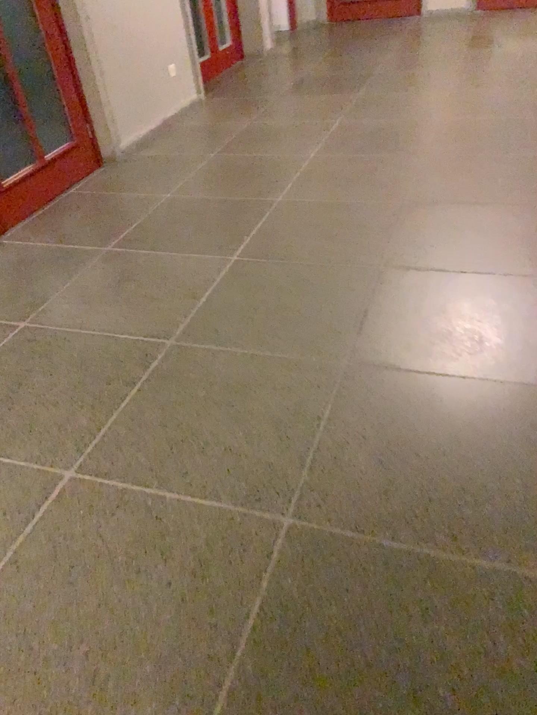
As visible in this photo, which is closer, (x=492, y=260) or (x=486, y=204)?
(x=492, y=260)

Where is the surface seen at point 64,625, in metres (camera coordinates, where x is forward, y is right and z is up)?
(1.40, -0.48, -0.65)

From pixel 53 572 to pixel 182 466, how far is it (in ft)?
1.46

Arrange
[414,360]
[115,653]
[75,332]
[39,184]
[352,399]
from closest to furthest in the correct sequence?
1. [115,653]
2. [352,399]
3. [414,360]
4. [75,332]
5. [39,184]

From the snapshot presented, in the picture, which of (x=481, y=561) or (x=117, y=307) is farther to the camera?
(x=117, y=307)

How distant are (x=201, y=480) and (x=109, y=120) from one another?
305 cm

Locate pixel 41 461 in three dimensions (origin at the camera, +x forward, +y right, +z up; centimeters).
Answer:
(185, -70, -35)

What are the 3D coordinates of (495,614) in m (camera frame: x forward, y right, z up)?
(1.30, 0.50, -0.58)

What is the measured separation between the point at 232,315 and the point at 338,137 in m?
2.22

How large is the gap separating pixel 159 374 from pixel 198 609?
36.7 inches

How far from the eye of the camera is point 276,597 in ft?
4.56

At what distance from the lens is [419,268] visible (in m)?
2.52

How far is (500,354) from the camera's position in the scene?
2.01m

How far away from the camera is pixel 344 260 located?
2.65 m

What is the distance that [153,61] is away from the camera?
14.8 feet

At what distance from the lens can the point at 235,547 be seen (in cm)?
152

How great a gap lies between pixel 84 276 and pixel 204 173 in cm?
132

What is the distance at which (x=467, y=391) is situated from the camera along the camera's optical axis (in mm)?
1884

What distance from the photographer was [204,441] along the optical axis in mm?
1838

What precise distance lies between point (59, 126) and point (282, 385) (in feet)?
8.55

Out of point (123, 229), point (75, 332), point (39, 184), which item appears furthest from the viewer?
point (39, 184)

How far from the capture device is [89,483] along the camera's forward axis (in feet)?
5.75

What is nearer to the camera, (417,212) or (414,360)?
(414,360)
